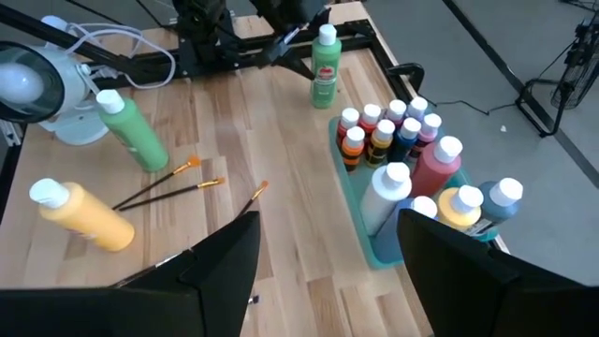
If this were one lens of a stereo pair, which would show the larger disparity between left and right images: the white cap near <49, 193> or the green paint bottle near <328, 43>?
the white cap
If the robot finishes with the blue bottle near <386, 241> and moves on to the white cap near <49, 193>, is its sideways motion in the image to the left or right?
left
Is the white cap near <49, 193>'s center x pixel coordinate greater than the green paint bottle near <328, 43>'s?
no
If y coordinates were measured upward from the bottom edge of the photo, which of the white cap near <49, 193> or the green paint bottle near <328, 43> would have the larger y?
the green paint bottle
